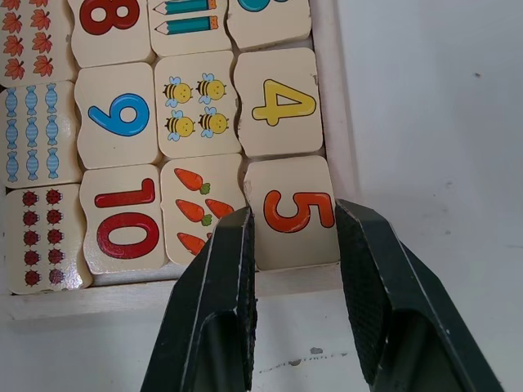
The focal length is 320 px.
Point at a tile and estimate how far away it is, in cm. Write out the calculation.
Pixel: (289, 196)
Edge pixels: (285, 159), (297, 266)
Span in the image = sqrt((297 - 285)^2 + (266 - 159)^2) = 108 px
Real span ≈ 3.4 cm
Depth = focal length * real span / span in the image = 320 * 3.4 / 108 = 10.1 cm
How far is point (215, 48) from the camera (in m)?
0.107
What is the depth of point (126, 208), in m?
0.107
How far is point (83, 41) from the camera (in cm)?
10.9
